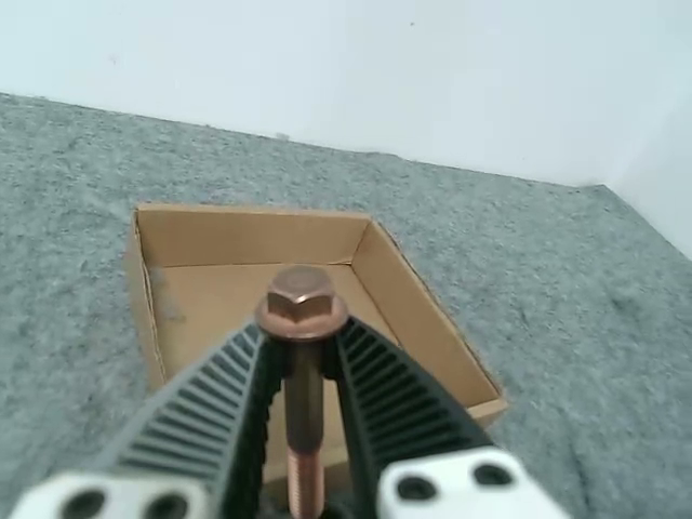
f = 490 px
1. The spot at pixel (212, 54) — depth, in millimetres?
The spot at pixel (212, 54) is at a depth of 394 millimetres.
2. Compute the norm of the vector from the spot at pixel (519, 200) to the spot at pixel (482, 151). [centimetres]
The spot at pixel (519, 200) and the spot at pixel (482, 151) are 7.3 centimetres apart.
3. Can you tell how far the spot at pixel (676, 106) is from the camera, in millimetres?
The spot at pixel (676, 106) lies at roughly 669 millimetres from the camera.
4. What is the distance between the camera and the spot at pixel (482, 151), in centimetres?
The distance between the lens and the spot at pixel (482, 151) is 58.7 centimetres.
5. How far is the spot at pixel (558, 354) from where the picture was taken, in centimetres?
In this image, the depth of the spot at pixel (558, 354) is roughly 36.7 centimetres.
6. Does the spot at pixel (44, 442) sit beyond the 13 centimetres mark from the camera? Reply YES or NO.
YES
